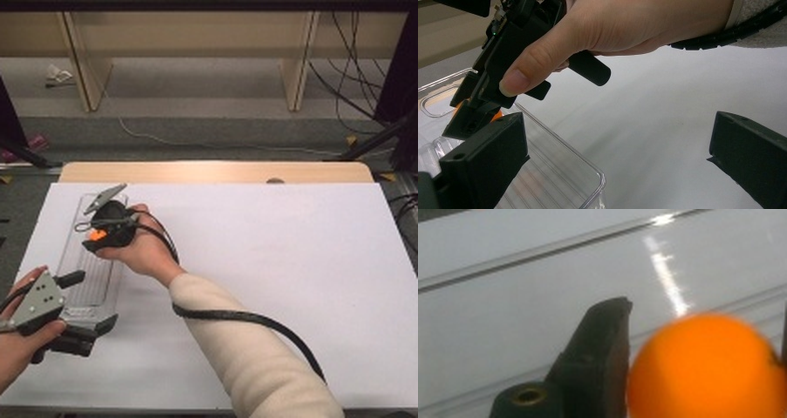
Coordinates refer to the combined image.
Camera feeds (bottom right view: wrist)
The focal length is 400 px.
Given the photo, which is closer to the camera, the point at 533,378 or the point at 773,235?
the point at 533,378

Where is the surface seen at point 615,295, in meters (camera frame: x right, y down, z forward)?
(0.007, -0.009, 0.202)

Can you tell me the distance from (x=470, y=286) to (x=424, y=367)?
45 millimetres

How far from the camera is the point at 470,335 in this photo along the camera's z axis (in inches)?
7.93

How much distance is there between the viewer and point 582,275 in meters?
0.211

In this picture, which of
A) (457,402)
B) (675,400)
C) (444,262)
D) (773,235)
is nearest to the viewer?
(675,400)

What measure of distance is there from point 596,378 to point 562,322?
4.98 inches

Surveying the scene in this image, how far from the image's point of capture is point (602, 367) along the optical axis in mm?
73

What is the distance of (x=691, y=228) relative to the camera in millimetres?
218

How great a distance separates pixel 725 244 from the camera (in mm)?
210

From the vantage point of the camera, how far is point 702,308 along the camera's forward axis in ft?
0.629

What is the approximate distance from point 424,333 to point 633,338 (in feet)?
0.327

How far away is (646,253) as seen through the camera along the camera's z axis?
21.3 cm

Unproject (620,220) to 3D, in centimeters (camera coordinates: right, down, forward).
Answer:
(1.1, -5.5, 23.5)

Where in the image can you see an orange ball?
(707, 393)

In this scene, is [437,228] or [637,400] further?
[437,228]

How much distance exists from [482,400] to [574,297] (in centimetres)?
6.3

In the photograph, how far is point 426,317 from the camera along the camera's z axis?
0.687 ft
